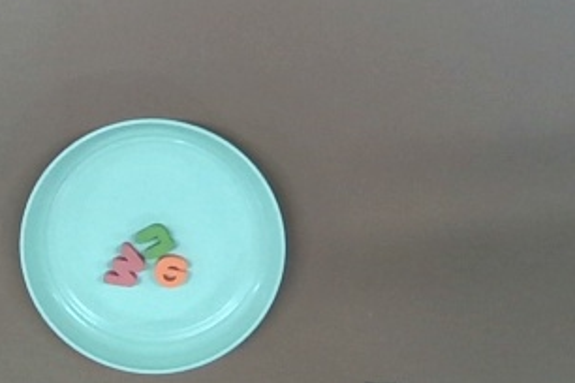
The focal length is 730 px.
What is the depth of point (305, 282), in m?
0.571
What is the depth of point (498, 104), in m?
0.548
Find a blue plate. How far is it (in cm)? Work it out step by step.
Location: (134, 175)
Edge pixels: (21, 245), (284, 245)
Apparent size = 284 − 21 = 263 px
True size ≈ 19.7 cm
Distance = focal length × true size / apparent size = 730 × 19.7 / 263 = 54.7 cm
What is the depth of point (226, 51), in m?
0.543
